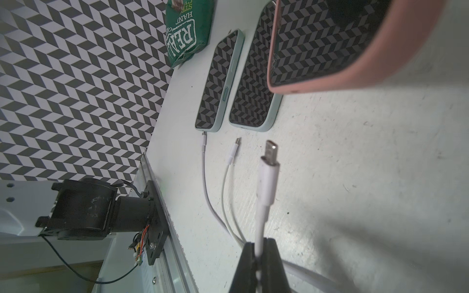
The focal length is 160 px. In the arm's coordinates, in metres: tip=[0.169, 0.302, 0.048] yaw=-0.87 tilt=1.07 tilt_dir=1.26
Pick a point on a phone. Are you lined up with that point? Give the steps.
Phone: pixel (210, 113)
Spot straight below the gripper: (289, 239)
Error right in the image ~ -0.106 m
Error up in the image ~ 0.149 m
Image right, in the arm's axes = (cos(yaw), sin(yaw)) = (cos(-0.87), sin(-0.87)) = (0.645, -0.764)
Image up, in the arm's axes = (-sin(yaw), cos(yaw)) = (0.764, 0.645)
Move = error right * image right + error up * image up = -0.106 * (0.645, -0.764) + 0.149 * (0.764, 0.645) = (0.045, 0.177) m
Target = tip + move = (0.169, 0.302) + (0.045, 0.177) = (0.214, 0.479) m
Distance to move = sqrt(0.045**2 + 0.177**2) = 0.183 m
Lined up (within 0.02 m)? 0.183 >= 0.02, so no
